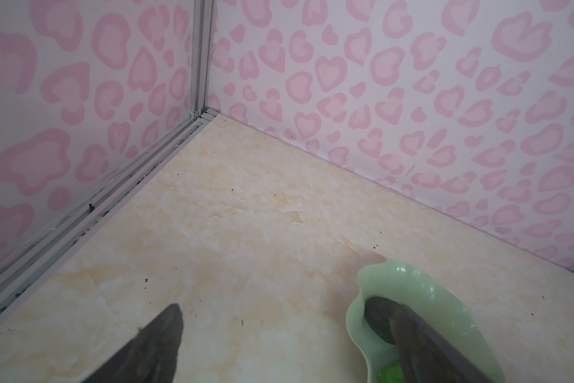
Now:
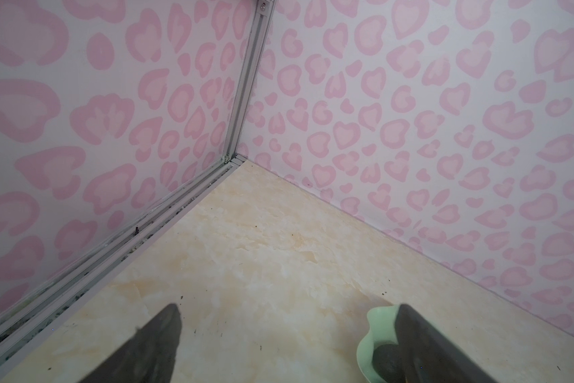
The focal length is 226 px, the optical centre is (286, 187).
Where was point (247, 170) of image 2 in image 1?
[220, 125]
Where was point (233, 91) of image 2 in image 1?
[188, 25]
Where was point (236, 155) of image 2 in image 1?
[206, 109]
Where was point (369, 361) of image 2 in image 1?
[359, 321]
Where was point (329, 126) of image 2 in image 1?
[310, 63]
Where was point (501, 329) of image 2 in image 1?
[491, 267]
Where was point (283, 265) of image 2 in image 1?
[265, 229]
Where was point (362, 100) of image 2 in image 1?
[348, 25]
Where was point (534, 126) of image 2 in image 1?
[552, 41]
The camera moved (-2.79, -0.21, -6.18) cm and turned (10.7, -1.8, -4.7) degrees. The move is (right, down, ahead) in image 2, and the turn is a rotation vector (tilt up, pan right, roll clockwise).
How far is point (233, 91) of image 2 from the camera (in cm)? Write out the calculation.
Match in image 1: (188, 25)
Lens distortion: small, but non-square pixels can throw off triangulation
Depth by eye ≈ 60.3 cm
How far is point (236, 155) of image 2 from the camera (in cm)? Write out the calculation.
Match in image 1: (206, 109)
Lens distortion: small
Corrected for the turn = (206, 109) rotated by (-10.7, 1.8, 4.7) degrees = (222, 149)
Parallax in x = 222 - 236 = -14 px
Pixels from centre = 222 - 286 = -64 px
Depth = (focal length * move right - pixels from centre * move ahead) / parallax = (226 * (-2.79) - (-64) * (-6.18)) / (-14) = (-630.54 - 395.52) / (-14) = -1026.06 / (-14) = 73.3 cm
